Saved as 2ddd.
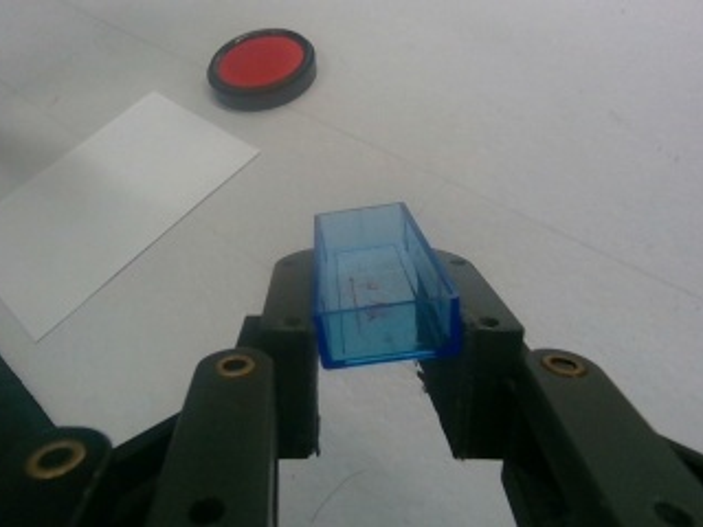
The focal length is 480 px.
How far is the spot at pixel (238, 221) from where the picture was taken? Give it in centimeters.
24.0 cm

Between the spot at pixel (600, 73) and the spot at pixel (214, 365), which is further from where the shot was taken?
the spot at pixel (600, 73)

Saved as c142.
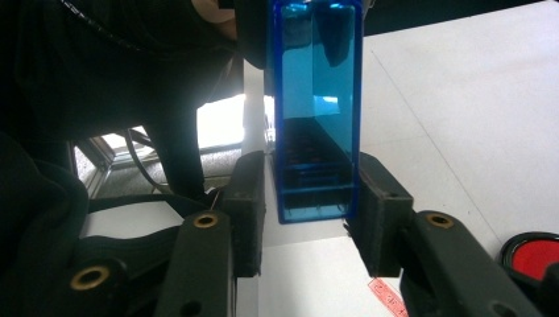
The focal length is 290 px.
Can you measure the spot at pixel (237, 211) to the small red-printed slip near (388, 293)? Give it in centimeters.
17.1 cm

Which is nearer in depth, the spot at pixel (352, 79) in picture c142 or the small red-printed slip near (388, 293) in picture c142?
the spot at pixel (352, 79) in picture c142

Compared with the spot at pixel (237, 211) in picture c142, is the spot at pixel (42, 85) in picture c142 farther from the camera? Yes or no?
yes

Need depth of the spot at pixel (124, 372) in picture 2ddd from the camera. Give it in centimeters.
19.9 cm

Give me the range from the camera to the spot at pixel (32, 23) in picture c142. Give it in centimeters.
28.4 cm

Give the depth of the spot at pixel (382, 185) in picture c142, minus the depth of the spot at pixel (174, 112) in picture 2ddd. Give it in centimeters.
-21.6 cm

